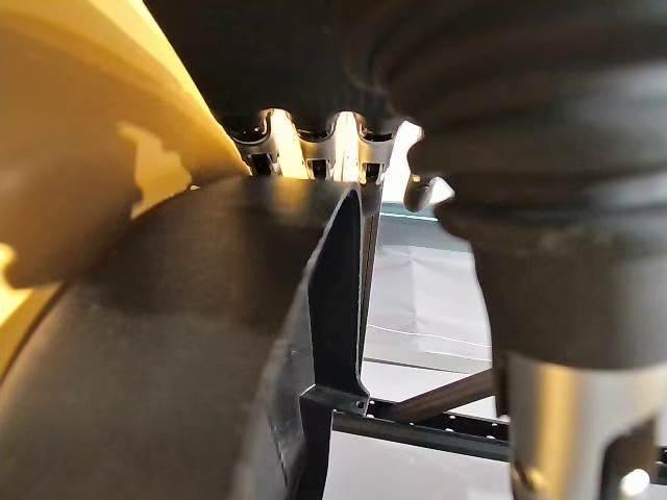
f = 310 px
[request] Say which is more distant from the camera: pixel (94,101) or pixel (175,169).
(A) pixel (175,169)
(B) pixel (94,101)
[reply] A
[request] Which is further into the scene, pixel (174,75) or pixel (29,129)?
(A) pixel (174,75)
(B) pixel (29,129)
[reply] A
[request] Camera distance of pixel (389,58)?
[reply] 2 inches
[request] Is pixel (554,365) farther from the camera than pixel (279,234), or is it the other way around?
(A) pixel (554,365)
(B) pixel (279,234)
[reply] B
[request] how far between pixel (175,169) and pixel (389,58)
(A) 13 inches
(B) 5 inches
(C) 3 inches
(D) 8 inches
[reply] C
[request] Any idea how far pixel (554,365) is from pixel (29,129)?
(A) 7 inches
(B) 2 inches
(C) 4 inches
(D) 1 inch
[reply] C
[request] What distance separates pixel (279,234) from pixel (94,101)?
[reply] 2 inches
